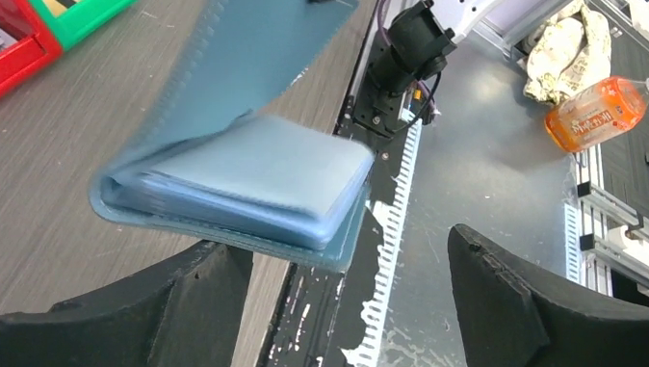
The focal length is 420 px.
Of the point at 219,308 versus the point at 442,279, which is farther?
the point at 442,279

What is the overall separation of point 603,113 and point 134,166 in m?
0.81

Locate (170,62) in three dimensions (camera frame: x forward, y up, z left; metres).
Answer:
(0.504, 0.144, 0.181)

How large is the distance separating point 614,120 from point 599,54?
8.92 inches

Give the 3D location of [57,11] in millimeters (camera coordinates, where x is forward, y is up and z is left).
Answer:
(450, 180, 279)

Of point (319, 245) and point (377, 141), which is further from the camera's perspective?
point (377, 141)

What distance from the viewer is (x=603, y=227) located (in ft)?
2.56

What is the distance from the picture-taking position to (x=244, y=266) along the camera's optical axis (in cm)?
13.6

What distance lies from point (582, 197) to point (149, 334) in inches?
34.54

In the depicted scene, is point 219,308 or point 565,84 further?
point 565,84

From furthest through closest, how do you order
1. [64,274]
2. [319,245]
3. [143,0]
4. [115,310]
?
[143,0] > [64,274] > [319,245] > [115,310]

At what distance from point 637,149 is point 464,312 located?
3.54 metres

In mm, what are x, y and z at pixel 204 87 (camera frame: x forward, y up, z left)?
(134, 31, 38)

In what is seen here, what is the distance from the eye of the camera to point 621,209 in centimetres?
79.5

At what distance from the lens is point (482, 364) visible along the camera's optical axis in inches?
4.07

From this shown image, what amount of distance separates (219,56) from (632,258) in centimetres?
89.9

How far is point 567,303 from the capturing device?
2.79 inches

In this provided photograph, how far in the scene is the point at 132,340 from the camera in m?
0.07

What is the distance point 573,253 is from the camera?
2.337 ft

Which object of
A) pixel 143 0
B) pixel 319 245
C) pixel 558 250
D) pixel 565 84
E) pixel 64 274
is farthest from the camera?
pixel 565 84

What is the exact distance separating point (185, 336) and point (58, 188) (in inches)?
15.24

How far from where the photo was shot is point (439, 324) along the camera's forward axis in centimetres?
53.7

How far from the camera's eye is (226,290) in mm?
119
